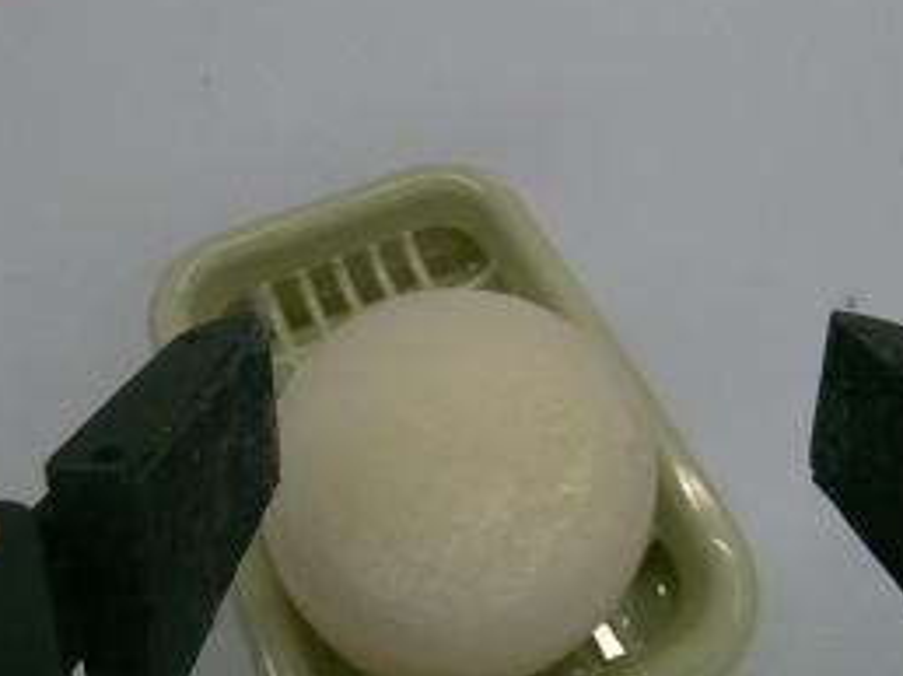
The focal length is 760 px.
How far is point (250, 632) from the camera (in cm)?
12.5
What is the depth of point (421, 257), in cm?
18.2
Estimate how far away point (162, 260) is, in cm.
19.9
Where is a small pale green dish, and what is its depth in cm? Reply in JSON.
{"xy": [719, 586], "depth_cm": 13.1}
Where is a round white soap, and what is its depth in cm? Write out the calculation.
Position in the image: (460, 502)
Edges: (309, 344), (605, 617)
Size in pixels = sqrt((605 - 309)**2 + (617 - 344)**2) = 403 px
Actual size ~ 6.6 cm
Distance = focal length * actual size / size in pixels = 760 * 6.6 / 403 = 12.4 cm
